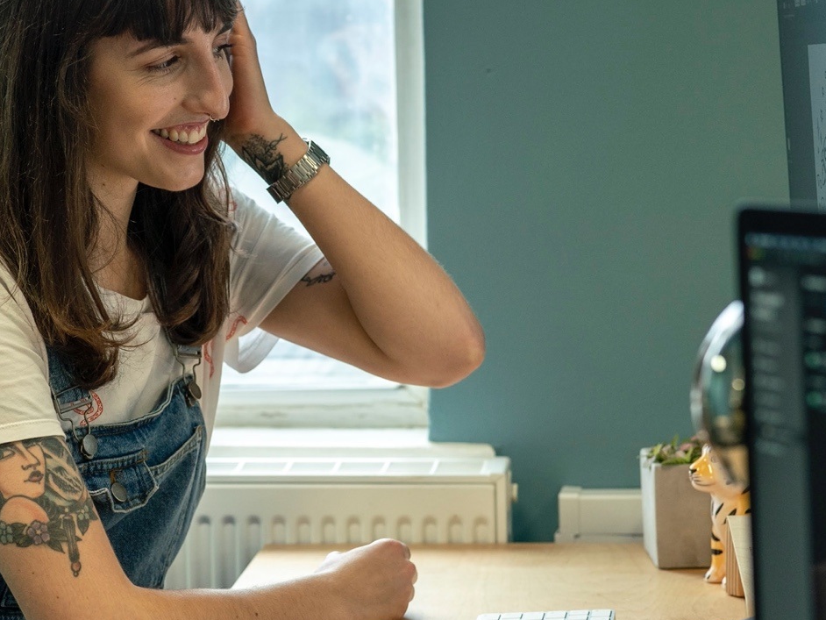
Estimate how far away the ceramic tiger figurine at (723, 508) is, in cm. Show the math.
Edge pixels: (709, 447), (731, 595)
Real span ~ 16.0 cm
Span in pixels = sqrt((731 - 709)**2 + (595 - 447)**2) = 150 px
Focal length ~ 1400 px
Distance from the camera = focal length * real span / span in pixels = 1400 * 16.0 / 150 = 149.3 cm
